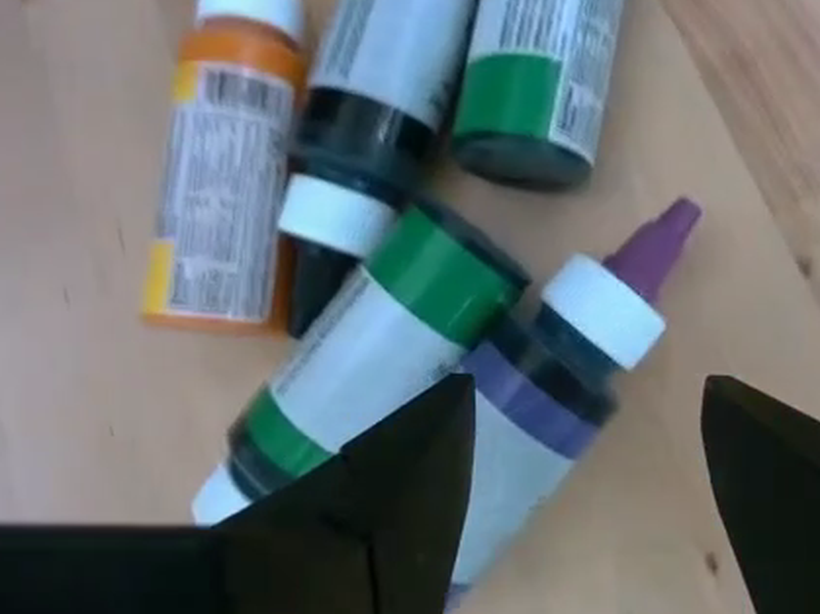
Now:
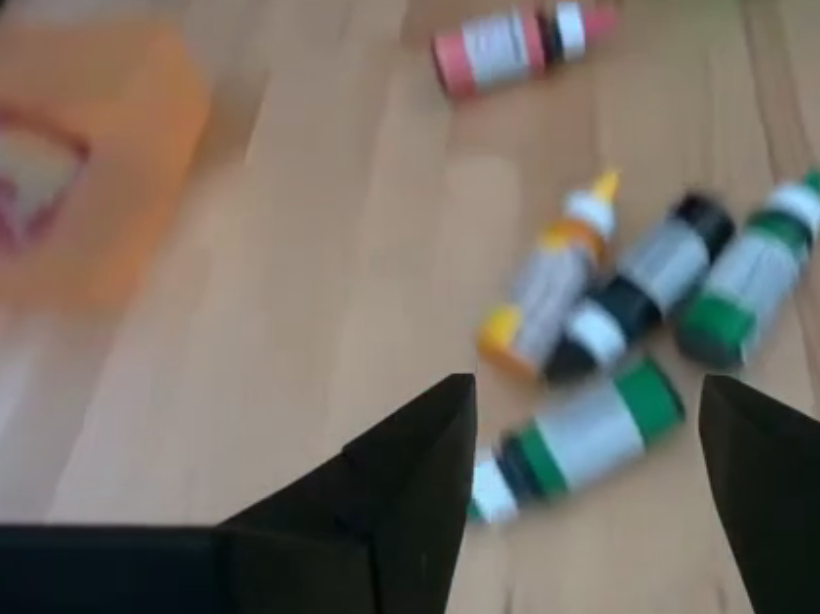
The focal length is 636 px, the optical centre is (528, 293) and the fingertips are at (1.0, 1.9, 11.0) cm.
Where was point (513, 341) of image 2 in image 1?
[174, 296]
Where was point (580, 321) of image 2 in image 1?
[291, 206]
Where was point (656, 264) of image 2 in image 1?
[384, 42]
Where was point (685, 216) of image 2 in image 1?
out of view
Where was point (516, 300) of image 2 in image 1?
[171, 216]
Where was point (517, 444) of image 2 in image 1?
[249, 437]
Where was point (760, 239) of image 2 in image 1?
out of view
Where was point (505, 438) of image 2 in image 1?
[234, 434]
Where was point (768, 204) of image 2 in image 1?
out of view
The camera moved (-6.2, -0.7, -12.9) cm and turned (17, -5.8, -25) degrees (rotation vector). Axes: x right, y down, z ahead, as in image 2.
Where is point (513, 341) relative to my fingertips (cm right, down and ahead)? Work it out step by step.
Match in image 1: (174, 296)
Lens distortion: small
Without the rotation = (174, 296) rotated by (-17, 5.8, 25) degrees = (240, 345)
Shift in x = 240 - 513 = -273 px
Pixels from centre = 240 - 528 = -288 px
Depth = (focal length × move right - pixels from centre × move ahead) / shift = (636 × (-6.2) - (-288) × (-12.9)) / (-273) = (-3943.2 - 3715.2) / (-273) = -7658.4 / (-273) = 28.1 cm
Right of the camera = (x - centre x) × depth / focal length = (513 - 528) × 28.1 / 636 = -0.7 cm
Down from the camera = (y - centre y) × depth / focal length = (341 - 293) × 28.1 / 636 = 2.1 cm
Offset = (right, down, depth) - fingertips = (-0.7, 2.1, 28.1) - (1.0, 1.9, 11.0) = (-1.7, 0.2, 17.1) cm
Would closing now pinch that exact spot? no
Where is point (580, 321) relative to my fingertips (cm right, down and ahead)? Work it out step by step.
Match in image 1: (291, 206)
Lens distortion: small
Without the rotation = (291, 206) rotated by (-17, 5.8, 25) degrees = (380, 315)
Shift in x = 380 - 580 = -200 px
Pixels from centre = 380 - 528 = -148 px
Depth = (focal length × move right - pixels from centre × move ahead) / shift = (636 × (-6.2) - (-148) × (-12.9)) / (-200) = (-3943.2 - 1909.2) / (-200) = -5852.4 / (-200) = 29.3 cm
Right of the camera = (x - centre x) × depth / focal length = (580 - 528) × 29.3 / 636 = 2.4 cm
Down from the camera = (y - centre y) × depth / focal length = (321 - 293) × 29.3 / 636 = 1.3 cm
Offset = (right, down, depth) - fingertips = (2.4, 1.3, 29.3) - (1.0, 1.9, 11.0) = (1.4, -0.6, 18.3) cm
Would closing now pinch that exact spot? no
